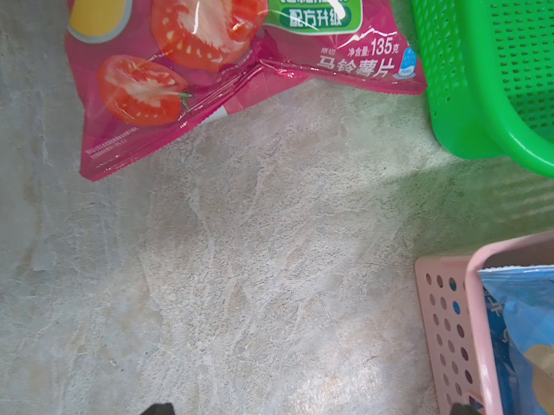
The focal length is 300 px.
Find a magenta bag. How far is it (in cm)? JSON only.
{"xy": [188, 43], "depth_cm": 13.6}
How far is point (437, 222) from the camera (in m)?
0.249
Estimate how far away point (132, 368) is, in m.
0.207
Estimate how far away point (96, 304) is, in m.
0.203
